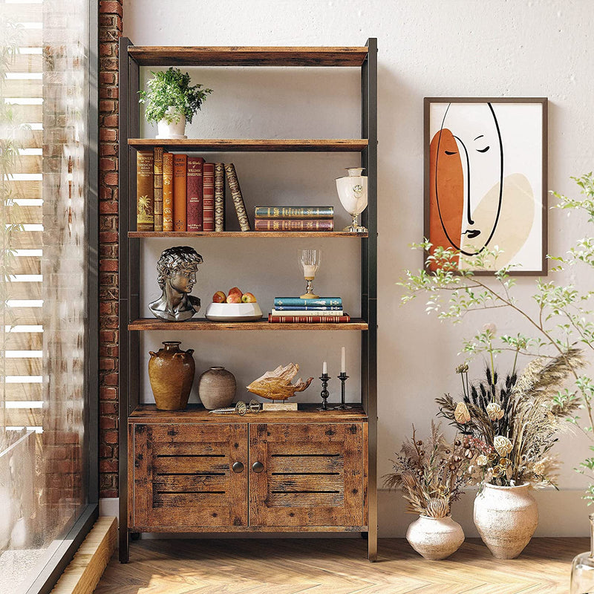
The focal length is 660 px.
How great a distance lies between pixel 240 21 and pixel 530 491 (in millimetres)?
2492

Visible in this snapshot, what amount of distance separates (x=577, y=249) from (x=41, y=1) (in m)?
2.39

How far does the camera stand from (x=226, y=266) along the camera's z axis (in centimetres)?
302

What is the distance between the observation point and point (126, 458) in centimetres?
265

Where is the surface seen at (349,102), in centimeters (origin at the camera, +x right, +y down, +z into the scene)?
(24, -88, 300)

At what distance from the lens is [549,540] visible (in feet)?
9.76

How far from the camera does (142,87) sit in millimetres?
2955

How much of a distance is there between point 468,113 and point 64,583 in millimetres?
2479

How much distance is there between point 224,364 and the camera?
3025 millimetres

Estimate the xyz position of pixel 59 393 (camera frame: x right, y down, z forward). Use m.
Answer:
(-0.86, 0.35, 2.39)

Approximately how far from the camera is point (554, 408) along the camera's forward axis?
8.84 feet

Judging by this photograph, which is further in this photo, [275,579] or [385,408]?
[385,408]

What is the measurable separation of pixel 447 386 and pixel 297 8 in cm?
184

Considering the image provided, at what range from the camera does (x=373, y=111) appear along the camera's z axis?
2.67 meters

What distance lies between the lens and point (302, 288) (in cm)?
303

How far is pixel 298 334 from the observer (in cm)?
303

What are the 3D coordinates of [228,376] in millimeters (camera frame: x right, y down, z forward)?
(-292, 340, 2818)

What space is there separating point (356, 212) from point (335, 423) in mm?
870

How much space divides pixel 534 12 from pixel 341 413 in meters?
1.99
